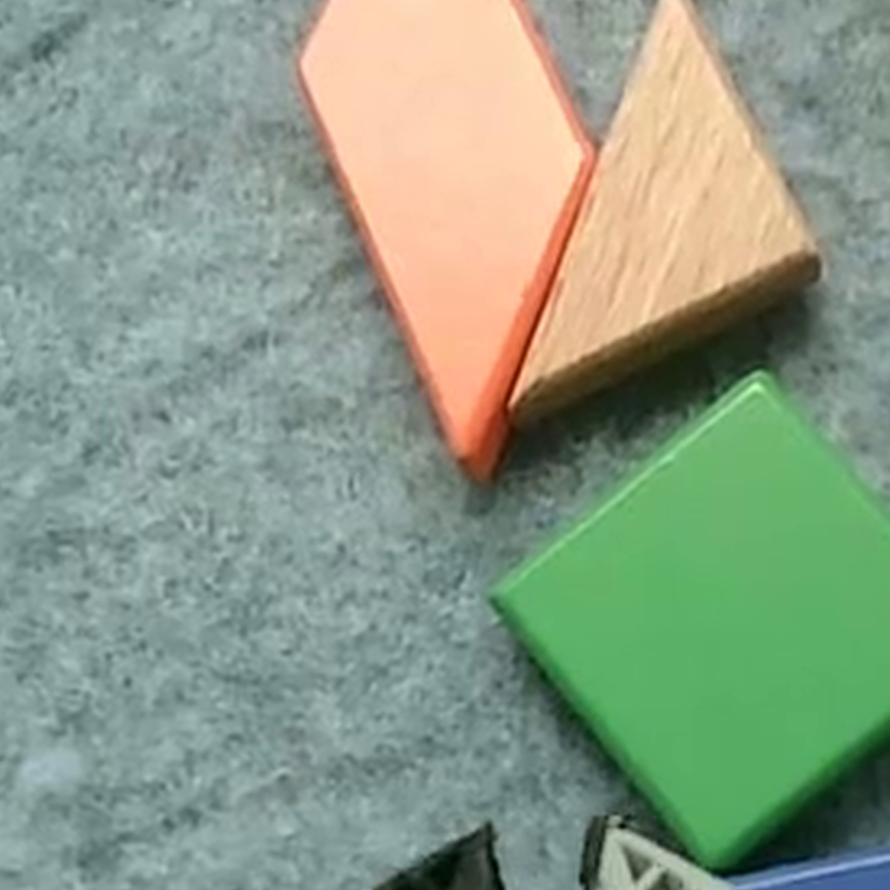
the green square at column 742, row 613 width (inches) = 1.4
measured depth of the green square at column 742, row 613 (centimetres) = 13.9
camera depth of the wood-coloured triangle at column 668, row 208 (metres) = 0.146
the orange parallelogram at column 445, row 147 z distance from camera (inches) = 5.9
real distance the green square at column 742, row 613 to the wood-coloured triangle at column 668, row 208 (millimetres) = 42
